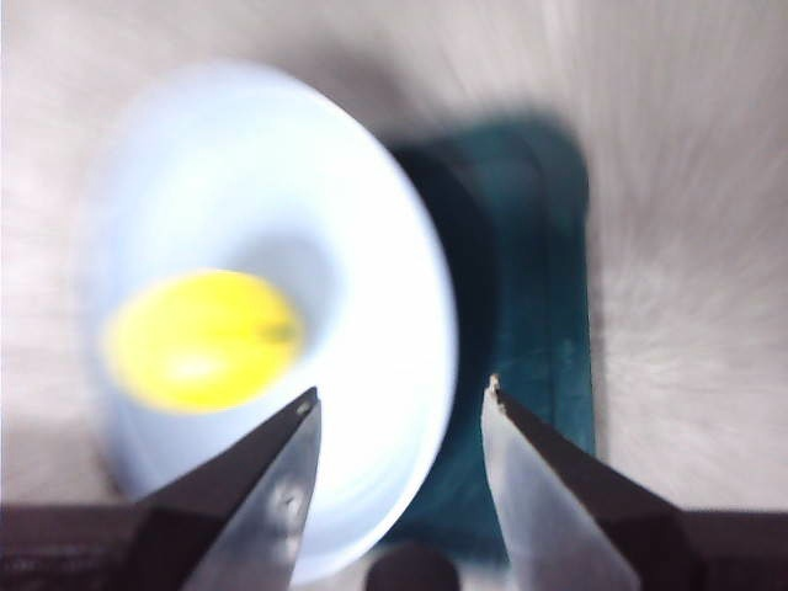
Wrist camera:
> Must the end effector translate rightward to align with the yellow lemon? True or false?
false
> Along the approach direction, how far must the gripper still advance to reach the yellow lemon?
69 millimetres
